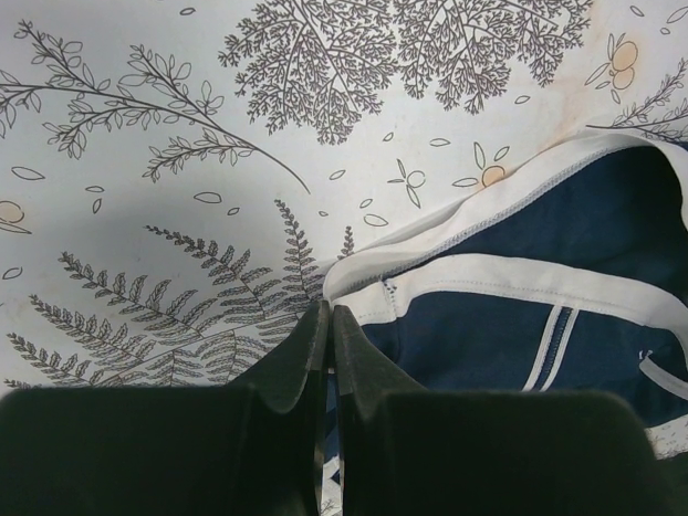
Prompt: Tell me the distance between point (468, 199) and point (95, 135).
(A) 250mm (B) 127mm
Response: (B) 127mm

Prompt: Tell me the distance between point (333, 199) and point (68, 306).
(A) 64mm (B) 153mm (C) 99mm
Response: (C) 99mm

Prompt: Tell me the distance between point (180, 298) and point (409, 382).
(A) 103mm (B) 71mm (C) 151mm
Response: (A) 103mm

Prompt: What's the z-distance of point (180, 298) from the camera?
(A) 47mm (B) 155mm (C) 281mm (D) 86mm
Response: (B) 155mm

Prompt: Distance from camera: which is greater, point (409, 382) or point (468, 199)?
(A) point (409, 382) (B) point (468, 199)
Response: (B) point (468, 199)

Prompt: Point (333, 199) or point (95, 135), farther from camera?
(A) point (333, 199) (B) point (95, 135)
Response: (A) point (333, 199)

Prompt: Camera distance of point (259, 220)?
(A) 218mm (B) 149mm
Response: (B) 149mm

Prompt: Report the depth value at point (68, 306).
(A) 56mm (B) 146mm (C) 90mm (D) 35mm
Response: (B) 146mm

